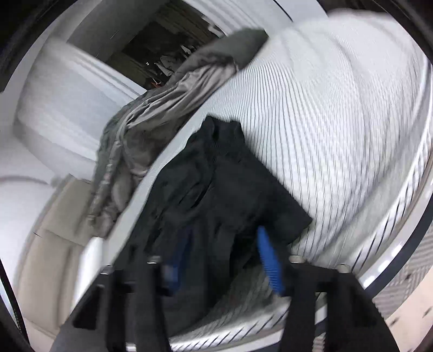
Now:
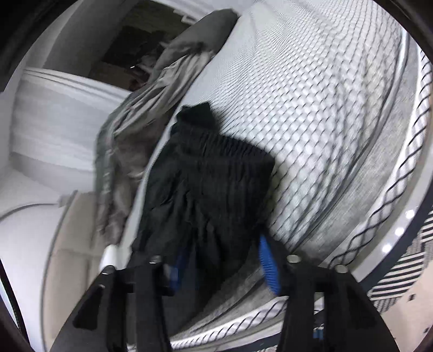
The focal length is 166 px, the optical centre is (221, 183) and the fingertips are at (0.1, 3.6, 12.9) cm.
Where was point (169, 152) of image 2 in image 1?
[187, 156]
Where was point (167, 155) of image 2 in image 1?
[185, 159]
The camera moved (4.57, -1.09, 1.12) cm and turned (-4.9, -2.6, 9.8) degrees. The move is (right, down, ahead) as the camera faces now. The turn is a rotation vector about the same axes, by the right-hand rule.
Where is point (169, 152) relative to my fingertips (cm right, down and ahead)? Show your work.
Same point in image 1: (187, 156)
Lens distortion: too large to triangulate
Estimated depth ≈ 33.1 cm
Right of the camera ≈ -10.9 cm
Down from the camera ≈ -6.6 cm
From the fingertips = (right, down, depth) − fingertips = (-10.9, -6.6, 33.1) − (0.1, 3.6, 12.9) = (-11.0, -10.2, 20.2) cm
Between the fingers? no
